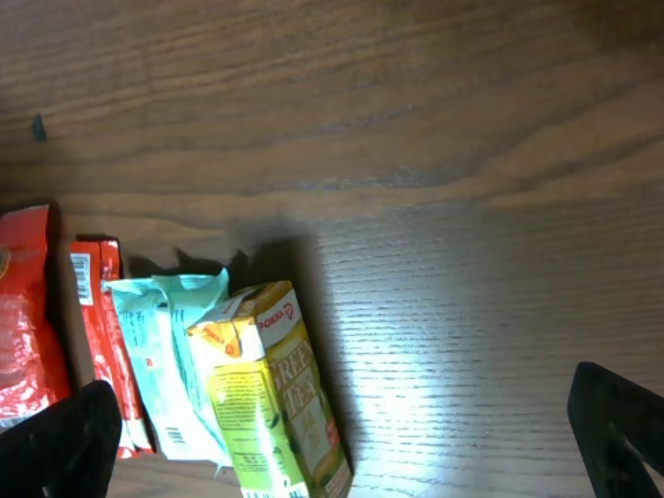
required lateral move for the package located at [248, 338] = left
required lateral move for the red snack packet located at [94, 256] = left
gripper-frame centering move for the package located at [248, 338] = 0.039 meters left, then 0.054 meters down
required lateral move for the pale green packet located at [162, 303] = left
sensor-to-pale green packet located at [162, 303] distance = 0.253 meters
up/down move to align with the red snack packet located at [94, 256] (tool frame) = 0.051 meters down
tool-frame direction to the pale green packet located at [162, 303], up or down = down
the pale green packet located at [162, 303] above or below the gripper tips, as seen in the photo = above
